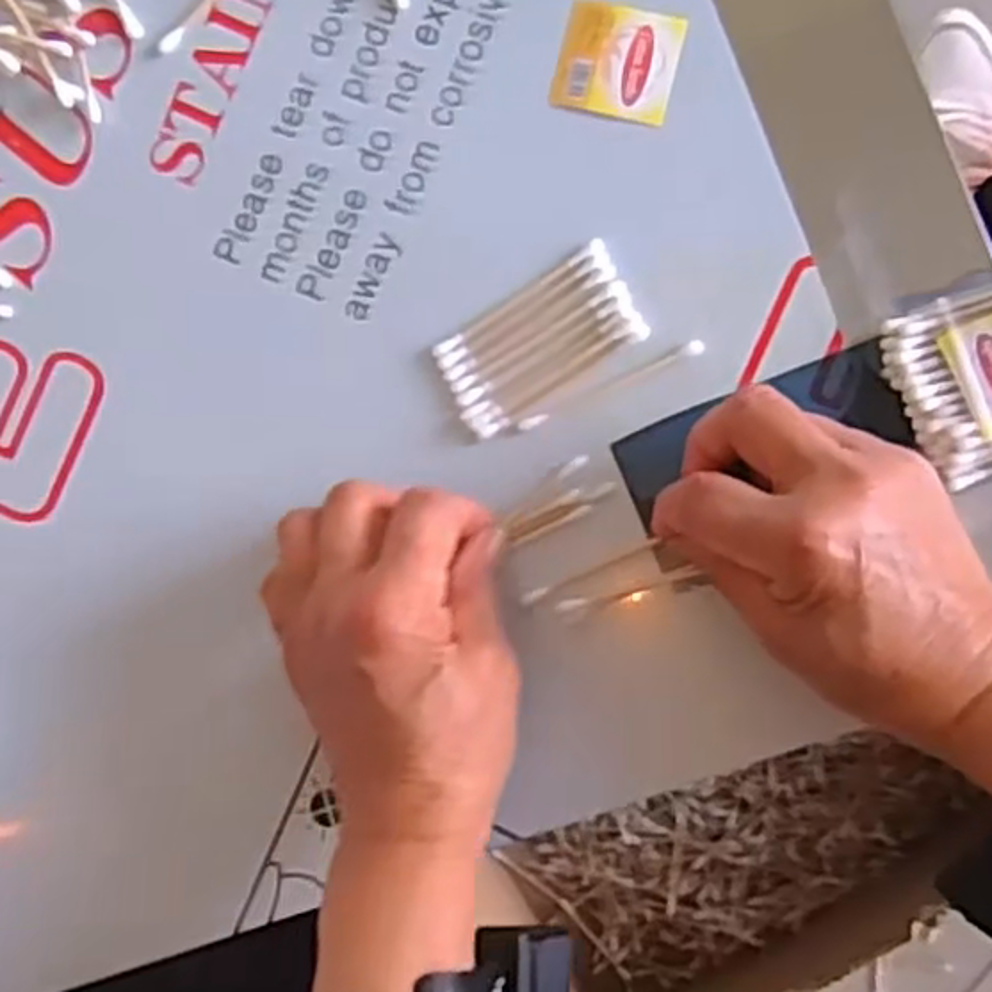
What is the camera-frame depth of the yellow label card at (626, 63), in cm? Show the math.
Edges: (560, 50), (676, 75)
True span across the view ≈ 4.4 cm
Span in pixels = √((676 - 560)² + (75 - 50)²) = 119 px
Focal length ≈ 1130 px
Distance from the camera = focal length × true span / span in pixels = 1130 × 4.4 / 119 = 41.8 cm
